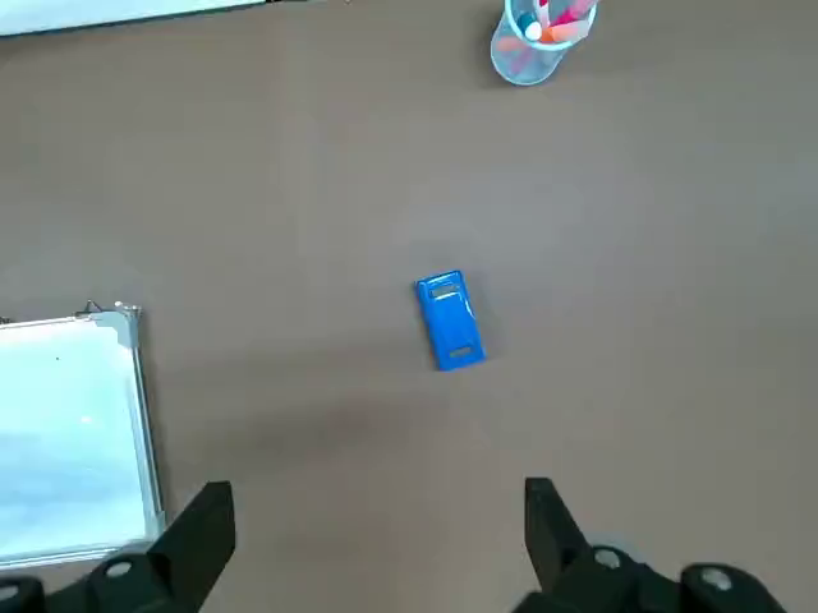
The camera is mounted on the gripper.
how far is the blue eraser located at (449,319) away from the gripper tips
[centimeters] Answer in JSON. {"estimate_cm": 40.9}
